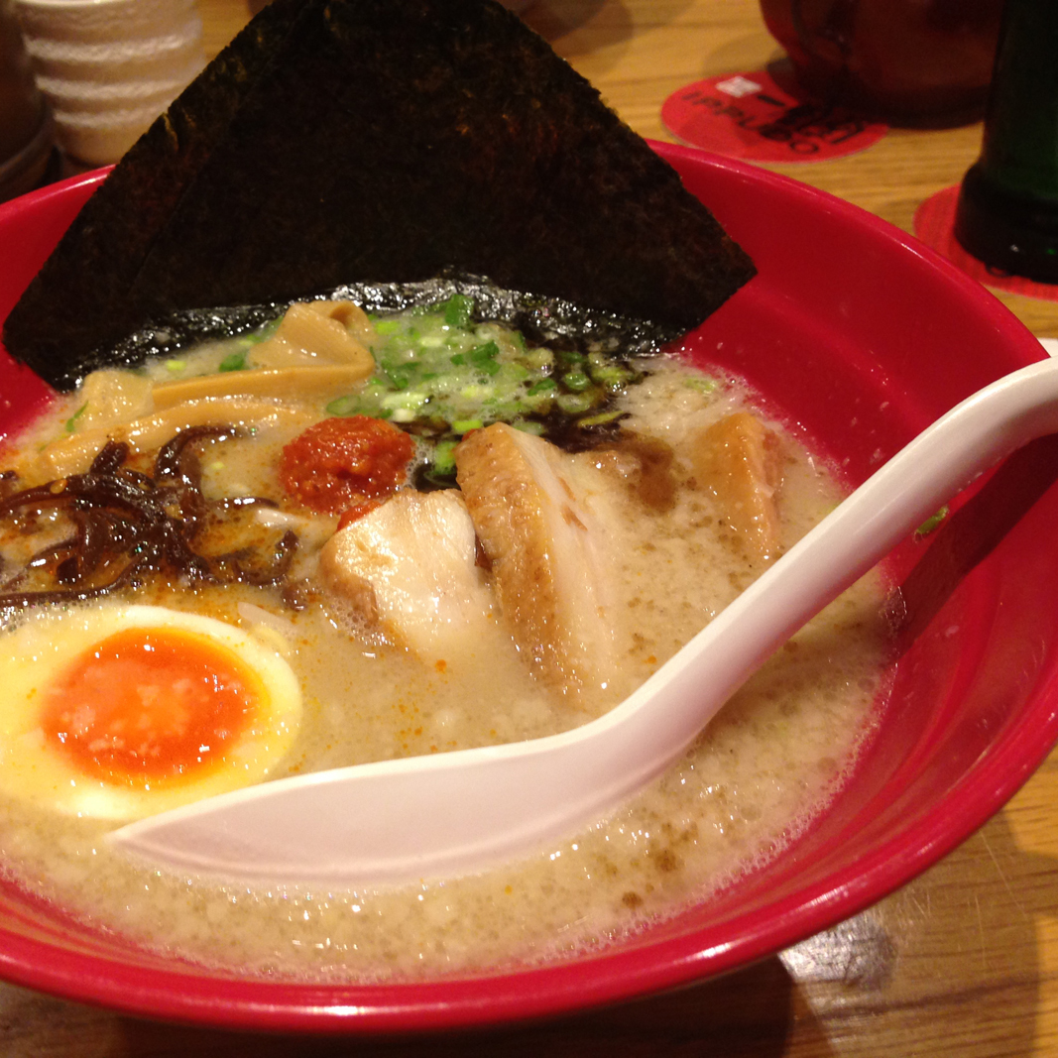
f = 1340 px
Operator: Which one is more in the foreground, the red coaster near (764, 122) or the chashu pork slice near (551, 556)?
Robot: the chashu pork slice
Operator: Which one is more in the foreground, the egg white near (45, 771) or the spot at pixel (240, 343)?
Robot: the egg white near (45, 771)
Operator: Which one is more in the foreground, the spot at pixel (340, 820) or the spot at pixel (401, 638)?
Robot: the spot at pixel (340, 820)
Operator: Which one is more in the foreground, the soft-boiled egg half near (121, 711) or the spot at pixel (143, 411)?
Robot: the soft-boiled egg half near (121, 711)
